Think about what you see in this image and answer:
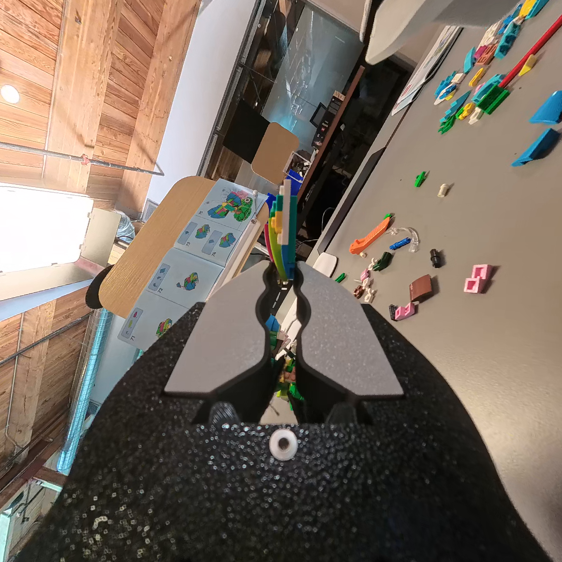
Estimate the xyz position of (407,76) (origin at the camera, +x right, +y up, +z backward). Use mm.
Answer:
(1745, 2828, -3257)

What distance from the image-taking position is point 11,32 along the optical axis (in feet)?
6.183

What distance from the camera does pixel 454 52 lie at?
349 millimetres

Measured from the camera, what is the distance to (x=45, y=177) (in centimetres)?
257.3

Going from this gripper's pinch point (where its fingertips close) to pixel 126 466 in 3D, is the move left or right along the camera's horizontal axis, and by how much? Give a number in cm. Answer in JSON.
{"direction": "left", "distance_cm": 3.2}

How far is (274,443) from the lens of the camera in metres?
0.051

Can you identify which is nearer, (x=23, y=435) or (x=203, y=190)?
(x=203, y=190)

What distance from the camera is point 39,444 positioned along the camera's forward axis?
4.617m

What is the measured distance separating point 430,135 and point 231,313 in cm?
34.2

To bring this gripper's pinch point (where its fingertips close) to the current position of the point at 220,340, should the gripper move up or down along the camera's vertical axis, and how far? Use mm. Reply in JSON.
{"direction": "down", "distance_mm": 29}

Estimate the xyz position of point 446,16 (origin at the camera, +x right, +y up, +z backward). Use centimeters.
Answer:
(8.4, 13.3, -11.9)

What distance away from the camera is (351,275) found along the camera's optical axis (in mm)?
316

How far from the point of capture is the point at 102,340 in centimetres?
390.3

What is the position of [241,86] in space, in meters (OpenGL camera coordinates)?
(-0.577, 2.829, -3.429)

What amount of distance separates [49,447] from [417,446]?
731.4 centimetres

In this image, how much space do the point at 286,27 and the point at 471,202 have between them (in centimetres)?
451.8

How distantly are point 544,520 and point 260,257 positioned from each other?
3.951m

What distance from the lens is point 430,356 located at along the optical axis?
0.137 meters

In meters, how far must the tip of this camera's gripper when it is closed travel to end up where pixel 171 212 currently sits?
0.459

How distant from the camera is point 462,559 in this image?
3.7cm

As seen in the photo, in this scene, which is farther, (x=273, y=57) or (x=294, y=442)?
(x=273, y=57)

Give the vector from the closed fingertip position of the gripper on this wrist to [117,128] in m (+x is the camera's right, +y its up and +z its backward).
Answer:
(-2.235, 2.069, -3.073)

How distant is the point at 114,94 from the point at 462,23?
4.197 m

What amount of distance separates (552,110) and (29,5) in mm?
3542

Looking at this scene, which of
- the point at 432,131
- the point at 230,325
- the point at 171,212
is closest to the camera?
the point at 230,325

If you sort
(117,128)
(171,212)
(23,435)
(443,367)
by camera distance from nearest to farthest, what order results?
(443,367) → (171,212) → (117,128) → (23,435)

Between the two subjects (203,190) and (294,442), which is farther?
(203,190)
